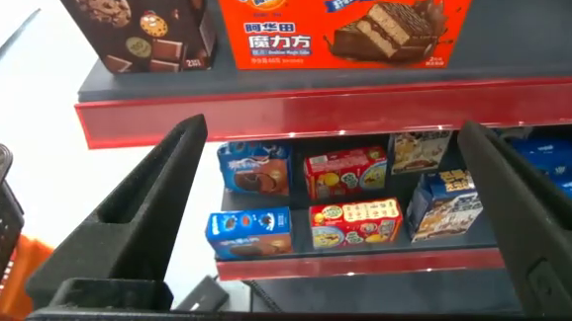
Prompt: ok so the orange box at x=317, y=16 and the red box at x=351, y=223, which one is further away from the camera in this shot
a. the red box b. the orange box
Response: a

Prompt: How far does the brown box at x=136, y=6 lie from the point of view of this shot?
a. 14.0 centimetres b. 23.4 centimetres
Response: b

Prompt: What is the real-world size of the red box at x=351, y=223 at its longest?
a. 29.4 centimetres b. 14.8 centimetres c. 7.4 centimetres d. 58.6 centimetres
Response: b

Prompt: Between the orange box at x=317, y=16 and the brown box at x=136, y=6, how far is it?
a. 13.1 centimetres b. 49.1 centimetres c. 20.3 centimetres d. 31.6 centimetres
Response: a

